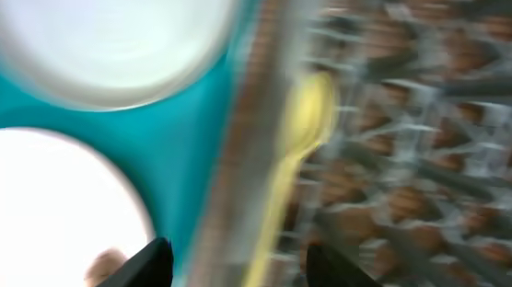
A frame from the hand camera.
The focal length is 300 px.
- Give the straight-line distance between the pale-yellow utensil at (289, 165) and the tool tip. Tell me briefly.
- 3.9 in, roughly.
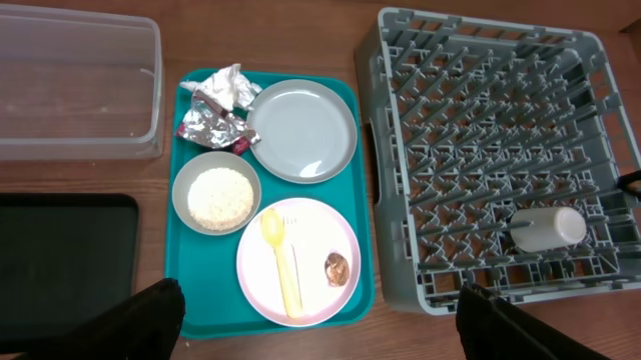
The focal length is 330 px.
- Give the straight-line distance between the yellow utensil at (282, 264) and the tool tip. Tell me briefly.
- 16.0 in, roughly.
